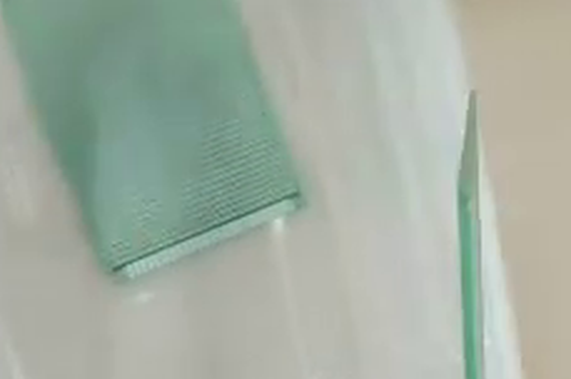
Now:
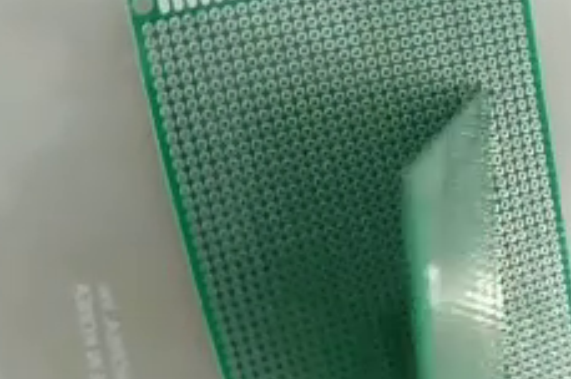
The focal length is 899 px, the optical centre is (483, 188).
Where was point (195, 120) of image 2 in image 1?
[43, 48]
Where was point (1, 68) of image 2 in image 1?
out of view
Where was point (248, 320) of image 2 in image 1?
[83, 155]
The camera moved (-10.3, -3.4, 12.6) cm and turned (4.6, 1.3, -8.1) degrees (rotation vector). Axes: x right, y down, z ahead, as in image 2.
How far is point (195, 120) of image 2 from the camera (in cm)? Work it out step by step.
In image 1: (43, 48)
Lens distortion: too large to triangulate
Depth ≈ 16.1 cm
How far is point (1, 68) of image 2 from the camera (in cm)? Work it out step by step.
In image 1: out of view, so can't triangulate
Depth ≈ 14.7 cm
